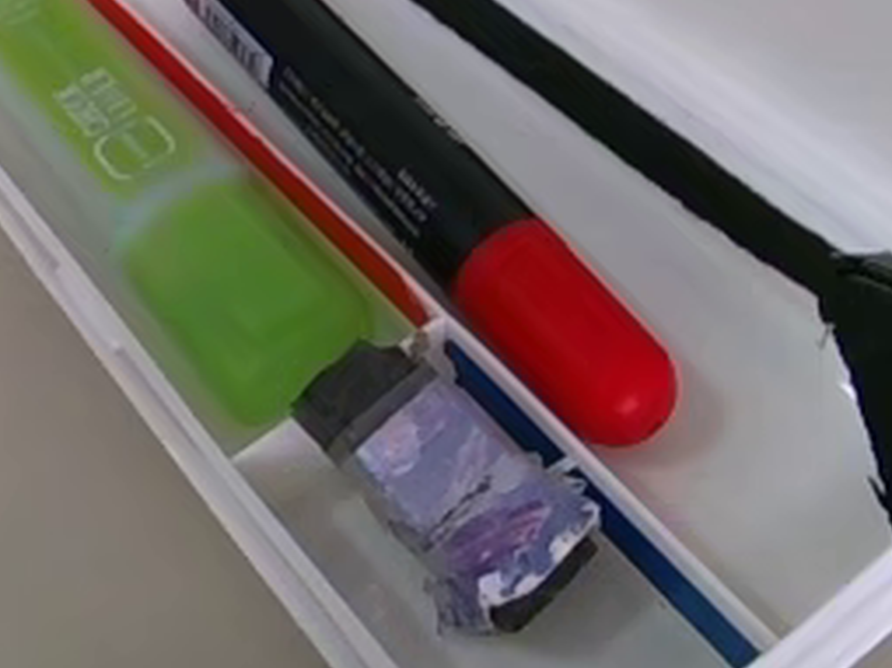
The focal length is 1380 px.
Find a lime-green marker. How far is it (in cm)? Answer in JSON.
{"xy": [257, 306], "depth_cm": 20.9}
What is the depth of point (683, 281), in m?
0.210
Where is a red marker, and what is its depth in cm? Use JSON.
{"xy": [498, 260], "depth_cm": 20.2}
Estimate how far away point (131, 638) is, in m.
0.193
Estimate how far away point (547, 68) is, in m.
0.230
